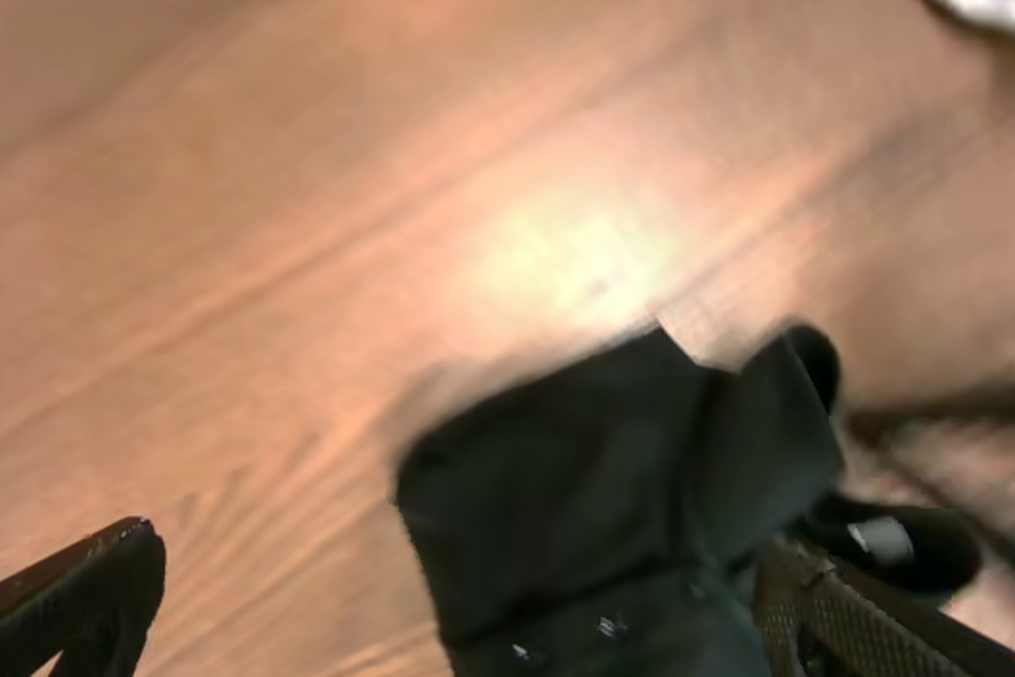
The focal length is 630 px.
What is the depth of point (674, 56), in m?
0.33
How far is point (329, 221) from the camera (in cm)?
35.6
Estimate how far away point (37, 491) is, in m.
0.38
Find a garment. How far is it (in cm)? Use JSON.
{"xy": [616, 495], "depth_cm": 28.9}
